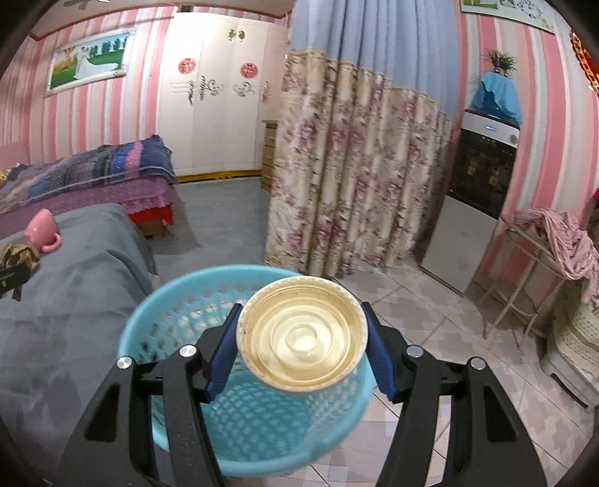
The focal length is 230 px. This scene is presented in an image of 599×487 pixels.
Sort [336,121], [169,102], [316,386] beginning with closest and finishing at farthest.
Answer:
[316,386], [336,121], [169,102]

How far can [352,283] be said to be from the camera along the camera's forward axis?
113.4cm

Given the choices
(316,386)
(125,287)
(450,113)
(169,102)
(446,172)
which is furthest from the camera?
(169,102)

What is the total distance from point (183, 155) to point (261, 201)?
1.178 m

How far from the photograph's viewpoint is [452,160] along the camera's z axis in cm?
120.5

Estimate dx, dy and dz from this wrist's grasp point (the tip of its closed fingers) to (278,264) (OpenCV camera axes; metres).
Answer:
(-0.087, 0.038, 0.796)

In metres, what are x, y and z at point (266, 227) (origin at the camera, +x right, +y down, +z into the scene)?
(-0.232, -0.126, 1.593)

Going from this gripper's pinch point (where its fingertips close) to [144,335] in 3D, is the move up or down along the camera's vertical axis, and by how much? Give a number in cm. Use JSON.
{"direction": "down", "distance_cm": 6.0}

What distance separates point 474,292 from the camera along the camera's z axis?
1.155m

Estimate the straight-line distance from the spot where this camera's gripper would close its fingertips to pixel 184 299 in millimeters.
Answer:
199

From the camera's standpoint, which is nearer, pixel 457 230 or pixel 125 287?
pixel 125 287

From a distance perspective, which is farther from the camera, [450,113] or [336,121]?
[450,113]

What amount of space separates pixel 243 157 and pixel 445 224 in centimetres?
239.5

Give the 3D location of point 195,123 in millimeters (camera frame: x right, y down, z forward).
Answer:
(-1175, -1373, 2130)

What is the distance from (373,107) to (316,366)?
0.911 meters

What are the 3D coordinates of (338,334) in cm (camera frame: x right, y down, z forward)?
(1.8, 4.1, 10.0)

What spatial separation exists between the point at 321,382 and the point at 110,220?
0.518 meters

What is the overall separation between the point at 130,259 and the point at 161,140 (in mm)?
2308

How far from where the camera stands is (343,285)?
111.3 cm

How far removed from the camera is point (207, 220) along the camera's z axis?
1.597 meters

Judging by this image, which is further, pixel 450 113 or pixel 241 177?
pixel 241 177

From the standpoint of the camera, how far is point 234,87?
2.150 meters

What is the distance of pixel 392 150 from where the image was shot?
901 millimetres

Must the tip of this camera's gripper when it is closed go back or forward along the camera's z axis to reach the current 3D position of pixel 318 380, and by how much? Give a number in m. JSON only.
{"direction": "back", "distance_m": 0.043}

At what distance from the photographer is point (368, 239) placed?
1.096 metres

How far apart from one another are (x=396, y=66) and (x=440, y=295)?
1176 millimetres

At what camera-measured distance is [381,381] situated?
0.071 meters
